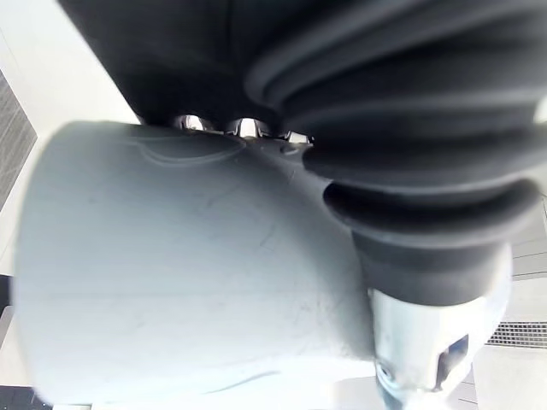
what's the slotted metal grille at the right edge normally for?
letting air or water through
I want to know how far the spot at pixel [226, 161] is from the spot @ [170, 274].
3.8 cm
Tell me the distance between the camera and the spot @ [170, 274].
7.1 cm
depth of the spot at pixel [138, 366]
7.1 cm
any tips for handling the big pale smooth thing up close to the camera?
Grip it gently and move slowly so the surface doesn't get scratched.
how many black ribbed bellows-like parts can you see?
one
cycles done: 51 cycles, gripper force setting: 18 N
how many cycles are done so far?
51 cycles
